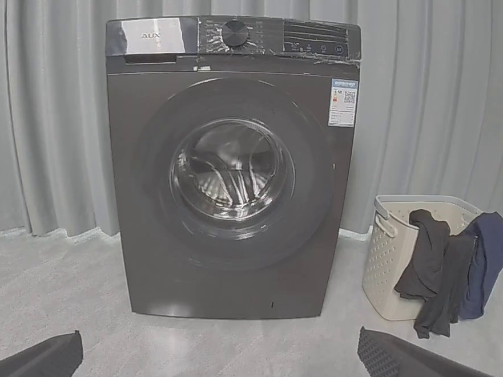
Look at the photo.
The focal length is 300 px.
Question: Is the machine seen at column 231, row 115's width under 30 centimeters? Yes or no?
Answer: no

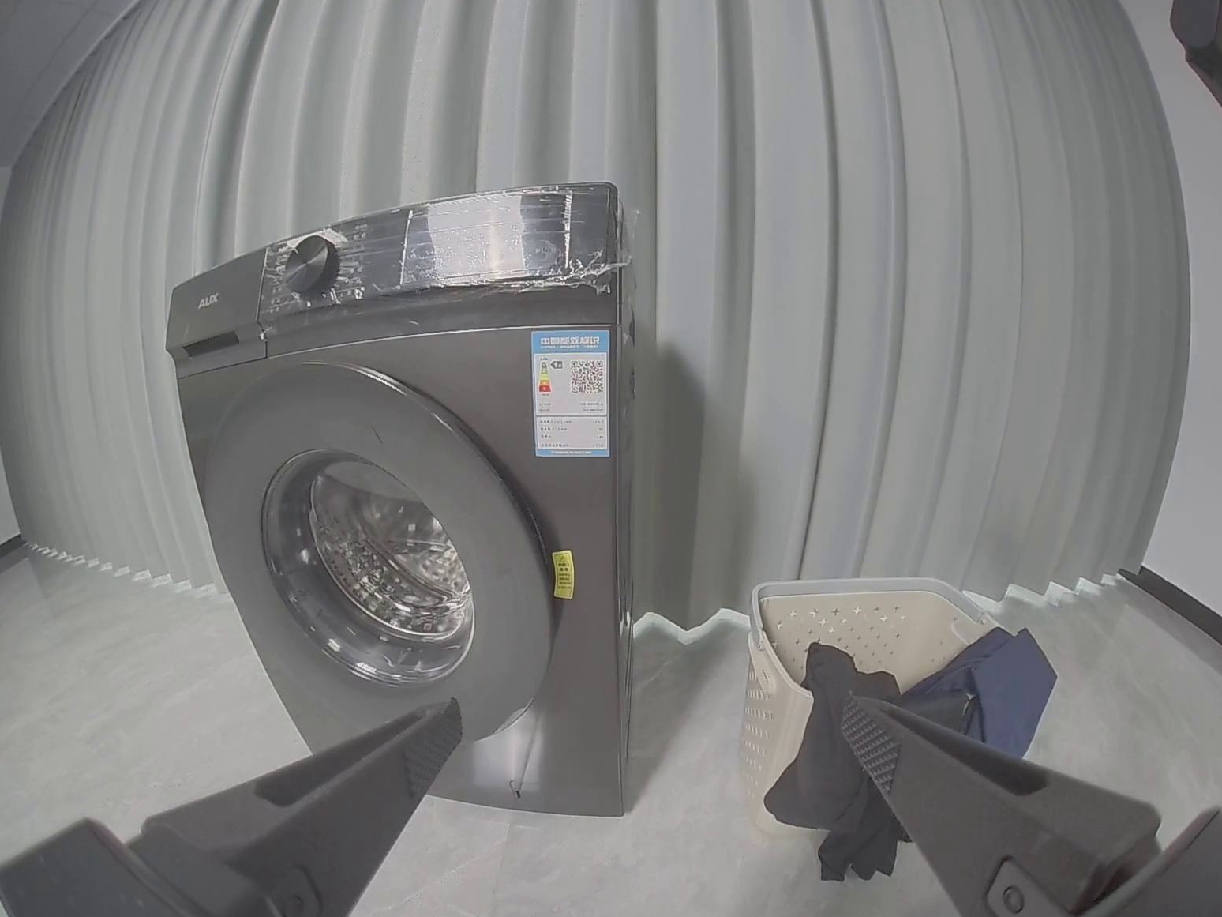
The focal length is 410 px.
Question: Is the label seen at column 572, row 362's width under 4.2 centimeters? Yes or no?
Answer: no

